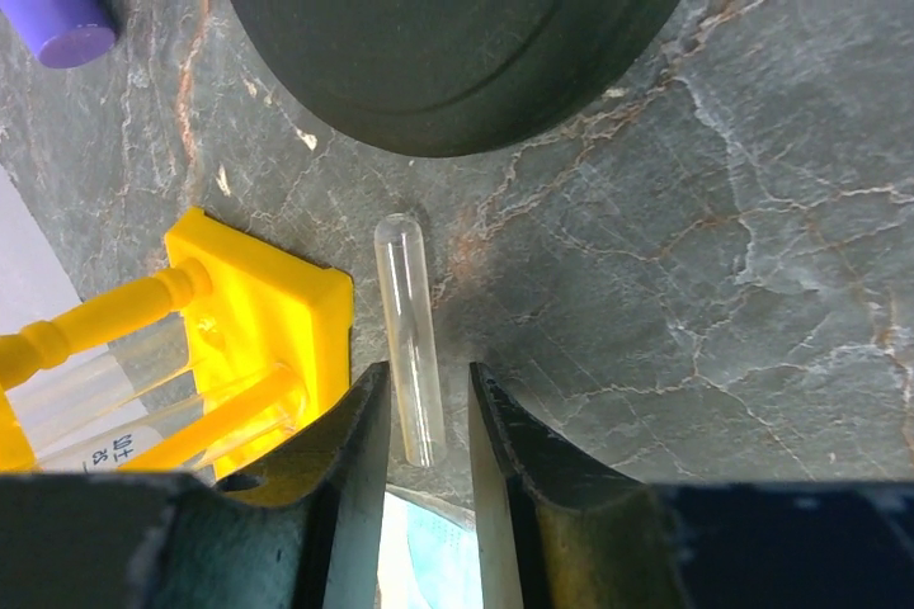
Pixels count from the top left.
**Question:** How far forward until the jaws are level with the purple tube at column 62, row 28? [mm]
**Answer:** 91 mm

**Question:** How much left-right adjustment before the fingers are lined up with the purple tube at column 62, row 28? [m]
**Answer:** left: 0.111 m

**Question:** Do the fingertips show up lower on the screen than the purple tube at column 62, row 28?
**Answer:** yes

